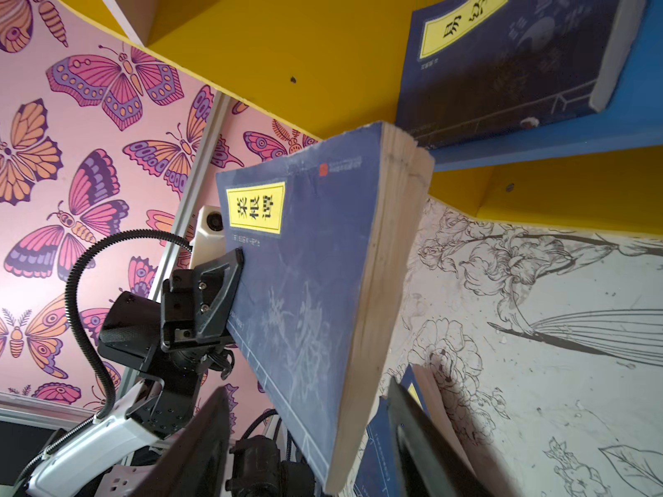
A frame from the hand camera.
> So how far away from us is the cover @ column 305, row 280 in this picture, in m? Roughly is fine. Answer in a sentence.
The z-distance from the camera to the cover @ column 305, row 280 is 0.14 m.
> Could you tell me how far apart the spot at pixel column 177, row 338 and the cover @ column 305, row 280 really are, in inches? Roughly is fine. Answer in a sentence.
As the crow flies, the spot at pixel column 177, row 338 to the cover @ column 305, row 280 is 7 in.
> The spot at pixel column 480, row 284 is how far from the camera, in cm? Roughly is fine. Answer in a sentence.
The spot at pixel column 480, row 284 has a depth from the camera of 34 cm.
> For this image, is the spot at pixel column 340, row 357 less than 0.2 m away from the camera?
yep
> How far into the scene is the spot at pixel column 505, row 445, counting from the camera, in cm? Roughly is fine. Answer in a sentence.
In this image, the depth of the spot at pixel column 505, row 445 is roughly 27 cm.
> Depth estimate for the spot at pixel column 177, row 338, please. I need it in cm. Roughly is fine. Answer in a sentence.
Seen from the camera, the spot at pixel column 177, row 338 lies at a depth of 24 cm.
